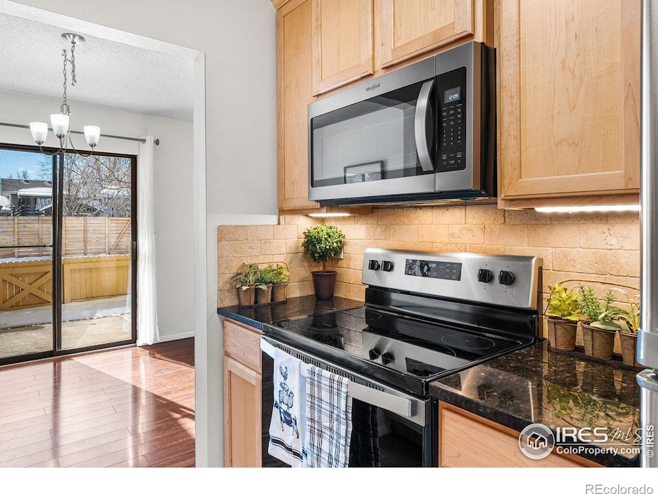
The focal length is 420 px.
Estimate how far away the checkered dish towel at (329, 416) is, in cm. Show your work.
Edges: (325, 370), (328, 468)
Physical size ≈ 31.0 cm
Size in the image = √((328 − 325)² + (468 − 370)²) = 98 px
Depth = focal length × physical size / size in the image = 420 × 31.0 / 98 = 132.9 cm
